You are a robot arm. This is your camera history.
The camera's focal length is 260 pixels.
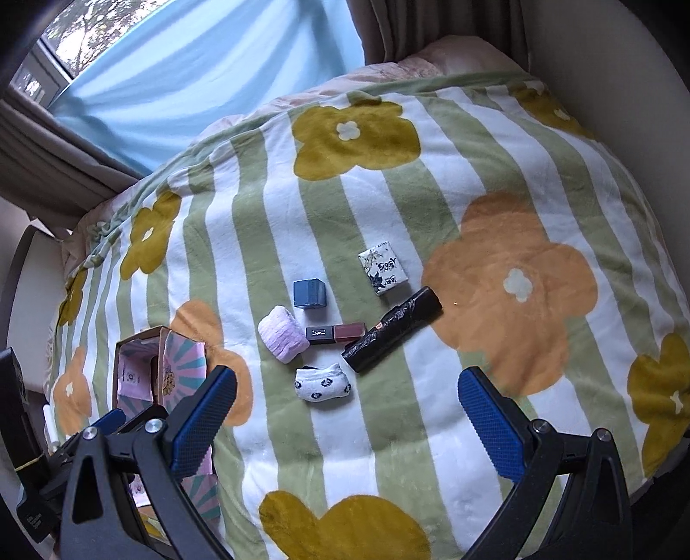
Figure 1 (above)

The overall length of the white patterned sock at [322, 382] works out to 7 cm.
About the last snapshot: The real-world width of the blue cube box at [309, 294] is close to 5 cm.
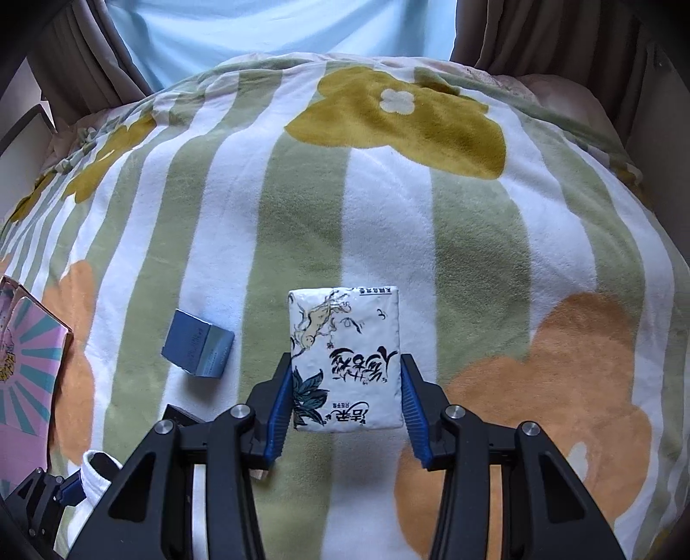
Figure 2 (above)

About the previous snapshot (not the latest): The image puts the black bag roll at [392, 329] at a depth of 32 cm.
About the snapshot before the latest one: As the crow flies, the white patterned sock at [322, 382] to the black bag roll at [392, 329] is 11 cm.
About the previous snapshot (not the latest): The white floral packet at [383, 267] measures 5 cm across.
